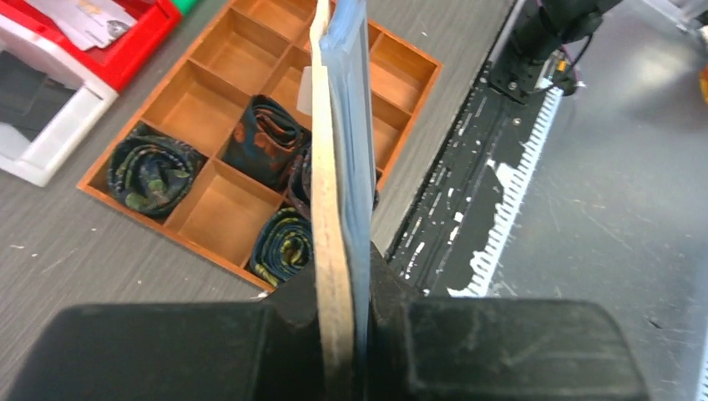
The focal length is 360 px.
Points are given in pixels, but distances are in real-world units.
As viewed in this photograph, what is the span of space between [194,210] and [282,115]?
0.468 ft

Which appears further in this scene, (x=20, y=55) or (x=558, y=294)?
(x=558, y=294)

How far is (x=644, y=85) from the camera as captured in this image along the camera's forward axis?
60.3 cm

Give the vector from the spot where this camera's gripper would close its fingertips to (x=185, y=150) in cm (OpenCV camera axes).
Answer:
(-15.8, -6.8, 19.4)

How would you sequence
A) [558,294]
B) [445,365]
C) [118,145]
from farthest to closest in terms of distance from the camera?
1. [558,294]
2. [118,145]
3. [445,365]

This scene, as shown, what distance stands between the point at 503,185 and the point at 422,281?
18.0 cm

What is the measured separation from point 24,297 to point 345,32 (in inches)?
16.66

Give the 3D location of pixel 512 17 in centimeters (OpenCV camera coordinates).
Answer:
(25.1, -29.5, 56.7)

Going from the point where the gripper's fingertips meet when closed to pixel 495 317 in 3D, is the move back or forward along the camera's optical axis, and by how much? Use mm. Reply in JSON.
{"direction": "back", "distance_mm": 116}

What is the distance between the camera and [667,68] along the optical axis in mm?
626

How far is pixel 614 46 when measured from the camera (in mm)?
610

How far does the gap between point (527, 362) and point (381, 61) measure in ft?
1.646

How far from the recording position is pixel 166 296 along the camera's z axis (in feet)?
1.224

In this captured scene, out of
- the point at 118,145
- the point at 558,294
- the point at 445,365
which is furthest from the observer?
the point at 558,294

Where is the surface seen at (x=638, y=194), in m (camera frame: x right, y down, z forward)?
(0.433, -0.013, 0.544)

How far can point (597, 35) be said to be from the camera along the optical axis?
0.606 meters

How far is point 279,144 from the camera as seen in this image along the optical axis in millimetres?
368

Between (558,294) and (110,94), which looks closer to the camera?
(110,94)

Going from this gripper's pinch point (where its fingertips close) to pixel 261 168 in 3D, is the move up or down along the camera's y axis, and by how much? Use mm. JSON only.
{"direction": "up", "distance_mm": 54}

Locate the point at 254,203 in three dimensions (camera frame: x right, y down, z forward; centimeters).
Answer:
(-11.3, 0.1, 41.0)

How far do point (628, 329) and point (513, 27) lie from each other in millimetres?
468

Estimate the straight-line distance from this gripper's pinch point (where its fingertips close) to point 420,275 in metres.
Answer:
0.309

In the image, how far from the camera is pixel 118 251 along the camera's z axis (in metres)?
0.372

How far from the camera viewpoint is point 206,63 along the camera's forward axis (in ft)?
1.413

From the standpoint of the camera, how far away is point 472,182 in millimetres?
485

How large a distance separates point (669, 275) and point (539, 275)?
219mm

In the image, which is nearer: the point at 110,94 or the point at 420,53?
the point at 110,94
